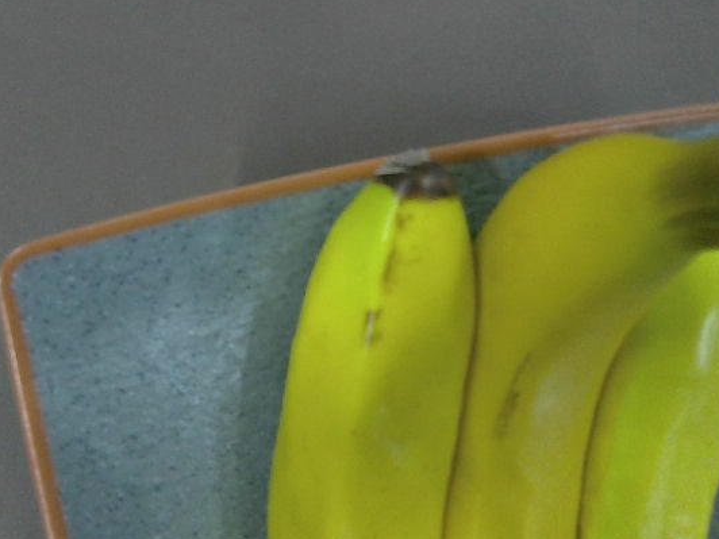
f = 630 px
Depth estimate for the spot at pixel (679, 346), please. The image puts the spot at pixel (679, 346) at a depth of 14.6 cm.
Which is closer: the spot at pixel (434, 146), the spot at pixel (22, 260)? Between the spot at pixel (22, 260) and the spot at pixel (434, 146), the nearer to the camera turns out to be the spot at pixel (22, 260).
Report the point-to-point distance between the spot at pixel (106, 126) and the spot at pixel (633, 235). The direct distance between the spot at pixel (106, 126) and the spot at pixel (633, 235) works out to 15.2 cm.
Need depth of the spot at pixel (106, 126) from the camera. The camera is separated from the spot at pixel (106, 126) by 19.0 cm.
